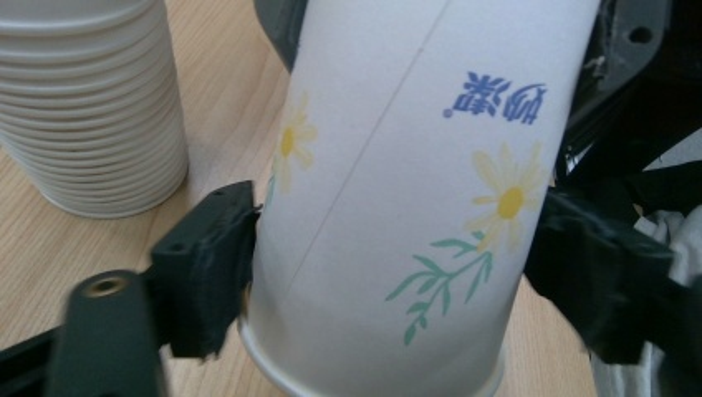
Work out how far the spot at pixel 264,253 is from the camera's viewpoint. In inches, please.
2.9

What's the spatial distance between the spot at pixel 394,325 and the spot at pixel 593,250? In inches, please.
1.6

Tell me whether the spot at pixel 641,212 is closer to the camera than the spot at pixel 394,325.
no

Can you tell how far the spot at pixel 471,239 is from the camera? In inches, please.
2.4

